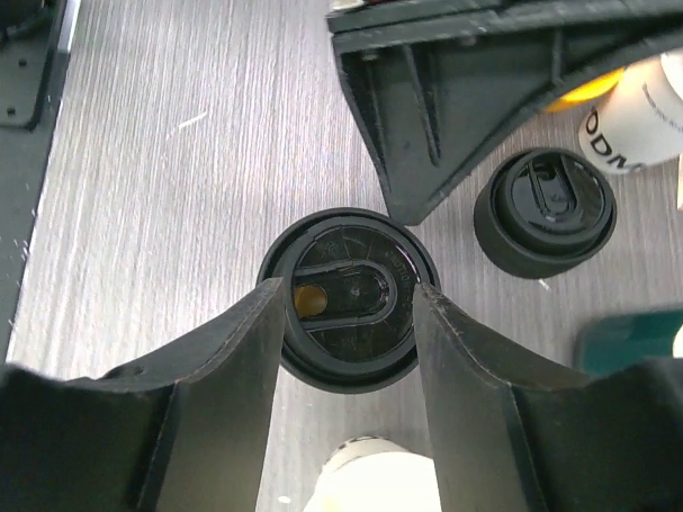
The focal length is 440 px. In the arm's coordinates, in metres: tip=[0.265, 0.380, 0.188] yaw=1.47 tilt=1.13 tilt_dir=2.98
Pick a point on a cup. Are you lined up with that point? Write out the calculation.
Cup: pixel (657, 117)
Where the gripper would land if lowered straight down: (335, 307)
Offset right in the picture ≈ 0.208 m
Offset up in the picture ≈ 0.128 m
Picture right, in the arm's axes = (cos(yaw), sin(yaw)) = (cos(1.47), sin(1.47)) = (0.101, 0.995)
Picture up, in the arm's axes = (-sin(yaw), cos(yaw)) = (-0.995, 0.101)
Move = offset right * picture right + offset up * picture up = 0.208 * (0.101, 0.995) + 0.128 * (-0.995, 0.101) = (-0.106, 0.220) m
Goal = tip + move = (0.265, 0.380) + (-0.106, 0.220) = (0.159, 0.600) m
Distance to move = sqrt((-0.106)^2 + 0.220^2) = 0.244 m
Lined up (within 0.02 m)? 0.244 >= 0.02, so no
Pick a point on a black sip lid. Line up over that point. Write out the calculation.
Black sip lid: pixel (545, 213)
Where the gripper would land if lowered straight down: (335, 307)
Offset right in the picture ≈ 0.144 m
Offset up in the picture ≈ 0.071 m
Picture right, in the arm's axes = (cos(yaw), sin(yaw)) = (cos(1.47), sin(1.47)) = (0.101, 0.995)
Picture up, in the arm's axes = (-sin(yaw), cos(yaw)) = (-0.995, 0.101)
Move = offset right * picture right + offset up * picture up = 0.144 * (0.101, 0.995) + 0.071 * (-0.995, 0.101) = (-0.056, 0.150) m
Goal = tip + move = (0.265, 0.380) + (-0.056, 0.150) = (0.209, 0.530) m
Distance to move = sqrt((-0.056)^2 + 0.150^2) = 0.160 m
Already lined up (within 0.02 m)? 0.160 >= 0.02, so no
